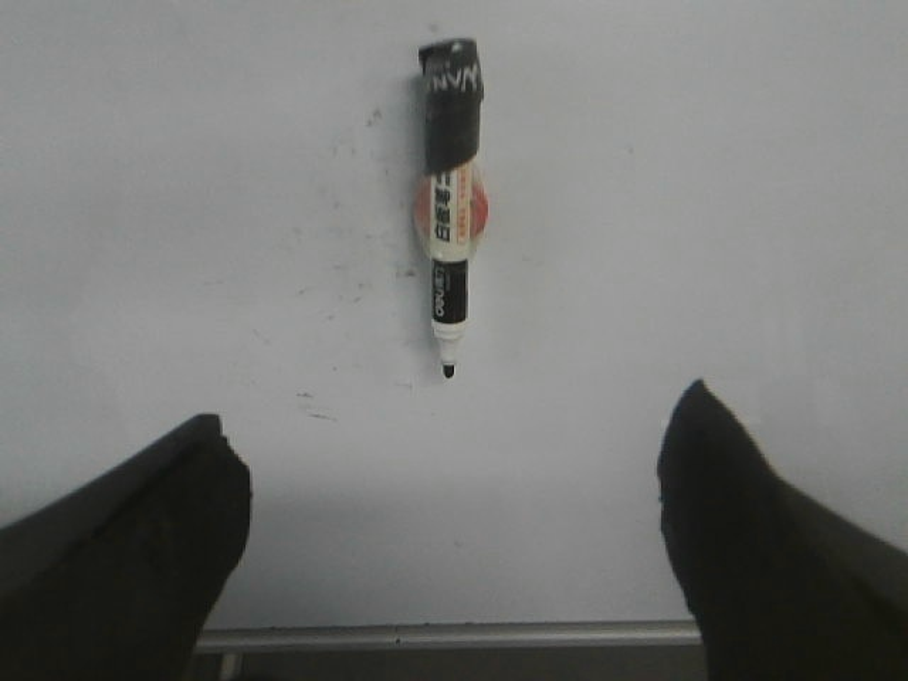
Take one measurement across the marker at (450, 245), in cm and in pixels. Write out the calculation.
Physical span: about 14.2 cm
Endpoints: (448, 378), (454, 40)
Apparent span = sqrt((454 - 448)^2 + (378 - 40)^2) = 338 px
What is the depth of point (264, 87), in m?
0.27
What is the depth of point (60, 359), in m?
0.32
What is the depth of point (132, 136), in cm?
27.9
